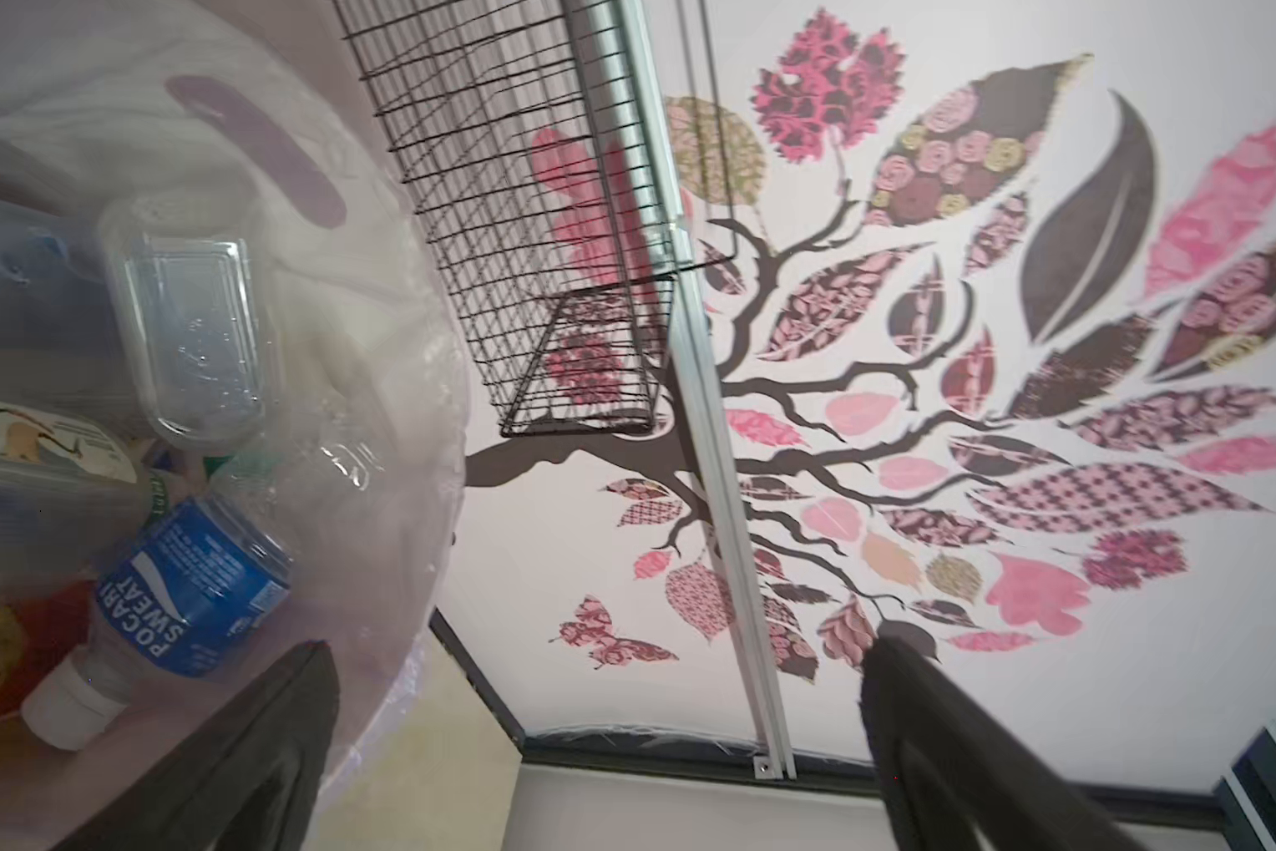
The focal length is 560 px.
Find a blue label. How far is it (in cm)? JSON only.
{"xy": [187, 595], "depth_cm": 22.8}
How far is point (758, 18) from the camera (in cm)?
33.6
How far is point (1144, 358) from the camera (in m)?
0.409
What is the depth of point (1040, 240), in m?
0.377
